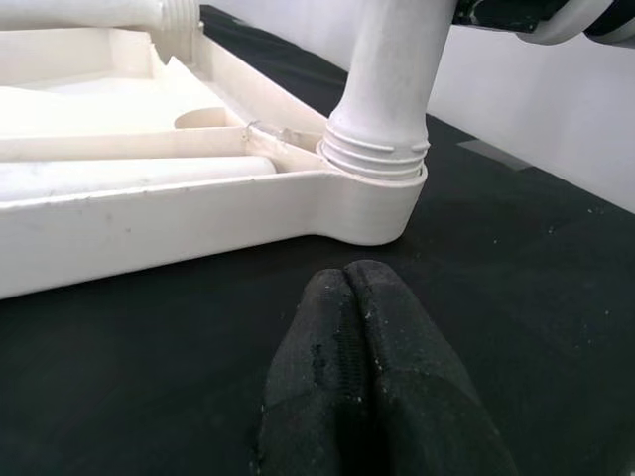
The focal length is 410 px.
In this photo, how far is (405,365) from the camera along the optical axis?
61 millimetres

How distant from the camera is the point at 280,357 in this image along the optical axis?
6.7 centimetres

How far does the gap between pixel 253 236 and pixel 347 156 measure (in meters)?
0.056

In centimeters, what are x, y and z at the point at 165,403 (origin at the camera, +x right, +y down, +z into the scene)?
(-4.8, 5.0, 12.4)

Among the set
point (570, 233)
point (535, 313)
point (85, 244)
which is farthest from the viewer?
point (570, 233)

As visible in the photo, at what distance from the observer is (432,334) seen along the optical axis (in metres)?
0.068

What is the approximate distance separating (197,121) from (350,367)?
0.192 metres

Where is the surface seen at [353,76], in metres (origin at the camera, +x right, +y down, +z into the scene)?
(0.014, -0.070, 0.174)

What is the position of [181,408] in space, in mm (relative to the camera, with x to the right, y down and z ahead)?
(-43, 51, 123)

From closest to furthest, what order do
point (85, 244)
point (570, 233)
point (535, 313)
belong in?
point (85, 244)
point (535, 313)
point (570, 233)

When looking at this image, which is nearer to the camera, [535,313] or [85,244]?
[85,244]

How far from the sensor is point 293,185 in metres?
0.175

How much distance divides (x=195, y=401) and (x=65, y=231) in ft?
0.230

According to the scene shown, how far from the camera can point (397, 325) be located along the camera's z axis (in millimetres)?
67

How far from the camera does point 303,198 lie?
0.182 meters

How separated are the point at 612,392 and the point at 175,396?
16.6 cm

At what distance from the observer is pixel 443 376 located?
0.197 ft

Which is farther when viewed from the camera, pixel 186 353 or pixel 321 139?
pixel 321 139

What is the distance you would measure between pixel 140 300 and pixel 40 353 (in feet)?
0.119

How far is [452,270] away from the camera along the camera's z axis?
21.0 centimetres

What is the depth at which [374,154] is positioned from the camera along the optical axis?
0.588 ft

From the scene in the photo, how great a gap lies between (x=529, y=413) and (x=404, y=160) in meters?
0.111
